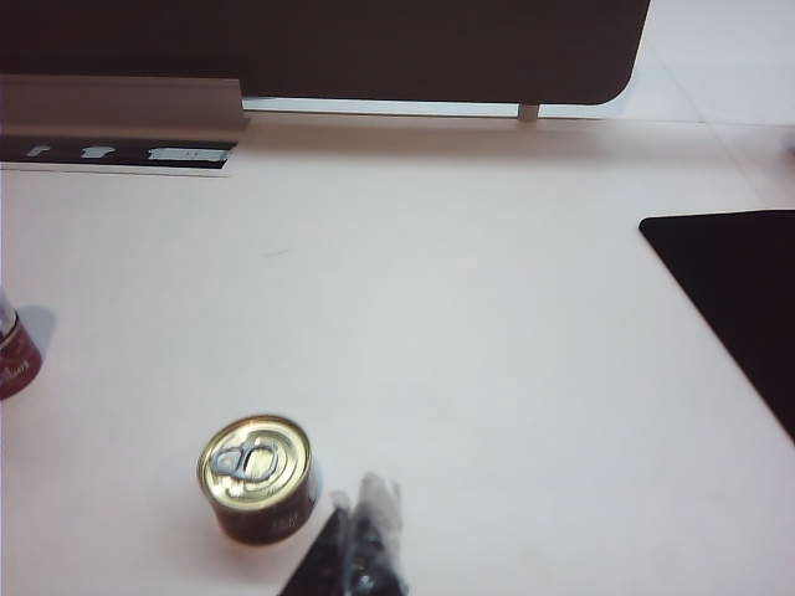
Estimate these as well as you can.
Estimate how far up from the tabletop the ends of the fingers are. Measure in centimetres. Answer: 18.7 centimetres
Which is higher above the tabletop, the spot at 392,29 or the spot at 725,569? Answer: the spot at 392,29
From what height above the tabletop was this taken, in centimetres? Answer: 27.8 centimetres
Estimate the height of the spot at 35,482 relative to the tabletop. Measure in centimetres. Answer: 0.0 centimetres
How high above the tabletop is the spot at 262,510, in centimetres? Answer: 3.2 centimetres
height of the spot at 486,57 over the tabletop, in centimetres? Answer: 7.3 centimetres
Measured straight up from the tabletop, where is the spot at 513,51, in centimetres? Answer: 8.0 centimetres
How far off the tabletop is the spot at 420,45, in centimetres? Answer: 8.5 centimetres
